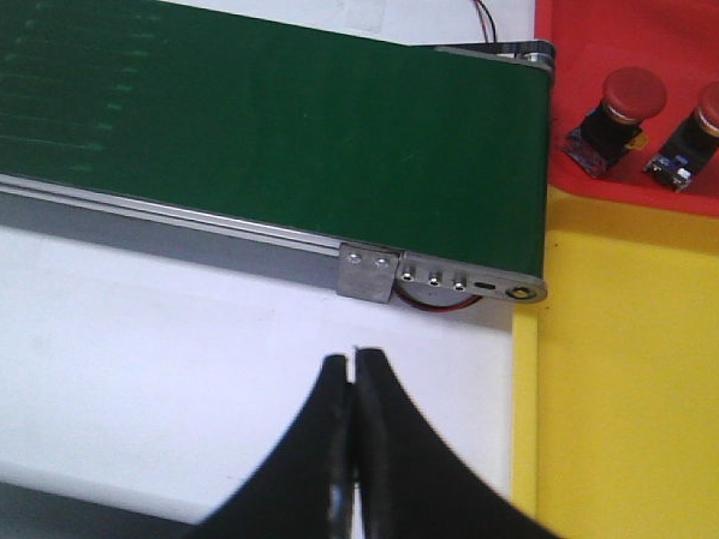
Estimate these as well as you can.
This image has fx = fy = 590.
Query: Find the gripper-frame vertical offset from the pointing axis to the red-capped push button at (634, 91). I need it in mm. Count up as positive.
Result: 26
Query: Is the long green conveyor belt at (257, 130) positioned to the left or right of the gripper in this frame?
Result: left
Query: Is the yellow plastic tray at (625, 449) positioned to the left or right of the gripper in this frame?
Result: right
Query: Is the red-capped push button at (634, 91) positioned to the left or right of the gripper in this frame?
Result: right
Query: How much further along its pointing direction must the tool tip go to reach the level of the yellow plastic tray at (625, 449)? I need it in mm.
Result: 182
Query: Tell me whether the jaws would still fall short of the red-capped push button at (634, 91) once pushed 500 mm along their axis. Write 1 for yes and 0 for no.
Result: 0
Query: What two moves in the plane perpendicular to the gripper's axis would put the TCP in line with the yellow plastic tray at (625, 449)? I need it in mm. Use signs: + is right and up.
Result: (155, -164)
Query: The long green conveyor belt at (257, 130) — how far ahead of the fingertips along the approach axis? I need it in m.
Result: 0.251
